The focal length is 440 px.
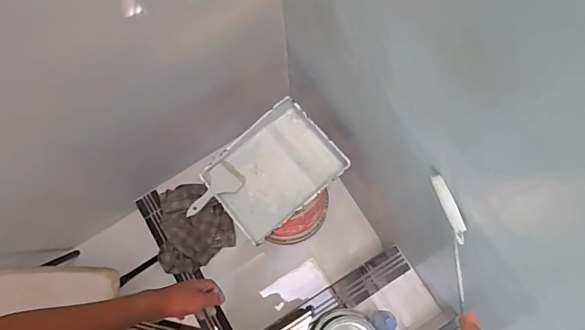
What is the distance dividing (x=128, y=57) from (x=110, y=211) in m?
0.752

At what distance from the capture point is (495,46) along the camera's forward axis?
0.869 meters

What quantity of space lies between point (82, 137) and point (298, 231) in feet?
2.461

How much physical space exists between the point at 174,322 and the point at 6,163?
36.75 inches

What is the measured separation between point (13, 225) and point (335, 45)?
1.224 metres

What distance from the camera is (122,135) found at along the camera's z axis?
4.326 feet

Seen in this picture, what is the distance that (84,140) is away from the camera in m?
1.292

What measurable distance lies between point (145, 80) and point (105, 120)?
0.664ft

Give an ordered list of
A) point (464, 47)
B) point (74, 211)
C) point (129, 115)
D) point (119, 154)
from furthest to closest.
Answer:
1. point (74, 211)
2. point (119, 154)
3. point (129, 115)
4. point (464, 47)

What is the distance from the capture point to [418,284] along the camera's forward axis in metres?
1.529

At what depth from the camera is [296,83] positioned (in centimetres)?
162.9

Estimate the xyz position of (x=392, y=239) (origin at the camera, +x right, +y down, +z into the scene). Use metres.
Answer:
(0.366, 0.273, 1.626)

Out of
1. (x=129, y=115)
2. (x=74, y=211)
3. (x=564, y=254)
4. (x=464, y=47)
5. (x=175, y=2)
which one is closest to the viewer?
(x=464, y=47)

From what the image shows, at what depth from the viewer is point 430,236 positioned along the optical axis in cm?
153.5

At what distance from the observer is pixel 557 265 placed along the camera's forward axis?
113.2cm

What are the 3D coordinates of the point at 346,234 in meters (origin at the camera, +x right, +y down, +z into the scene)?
(0.237, 0.303, 1.952)

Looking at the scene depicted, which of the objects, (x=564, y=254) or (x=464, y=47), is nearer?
(x=464, y=47)

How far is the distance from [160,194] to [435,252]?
109.8 centimetres

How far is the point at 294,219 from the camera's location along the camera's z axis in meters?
1.358

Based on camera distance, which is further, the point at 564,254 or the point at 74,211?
the point at 74,211

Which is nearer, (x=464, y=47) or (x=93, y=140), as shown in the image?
(x=464, y=47)

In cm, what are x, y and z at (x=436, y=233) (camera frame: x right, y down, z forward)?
(49.5, 23.5, 152.7)

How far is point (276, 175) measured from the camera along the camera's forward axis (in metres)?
1.335
